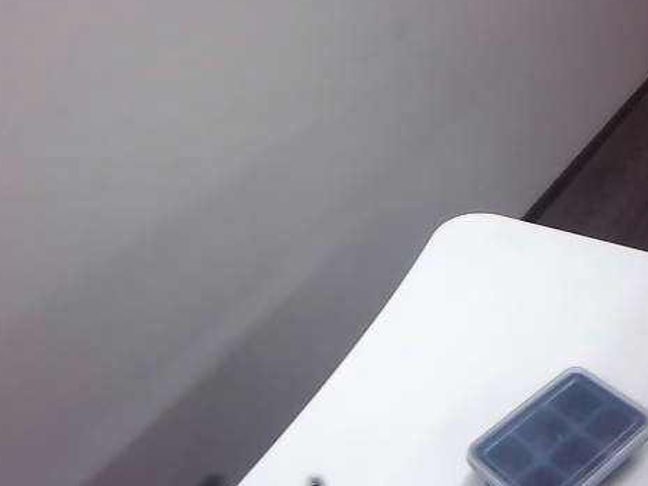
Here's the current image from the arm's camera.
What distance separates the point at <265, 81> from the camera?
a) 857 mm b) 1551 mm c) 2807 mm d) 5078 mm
a)
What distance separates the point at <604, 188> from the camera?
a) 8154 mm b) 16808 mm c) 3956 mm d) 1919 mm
d)
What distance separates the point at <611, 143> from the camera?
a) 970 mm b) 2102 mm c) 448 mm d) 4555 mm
b)
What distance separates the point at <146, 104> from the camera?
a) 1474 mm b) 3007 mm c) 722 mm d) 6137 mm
c)
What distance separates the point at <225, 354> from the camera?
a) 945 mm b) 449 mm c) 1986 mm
a)
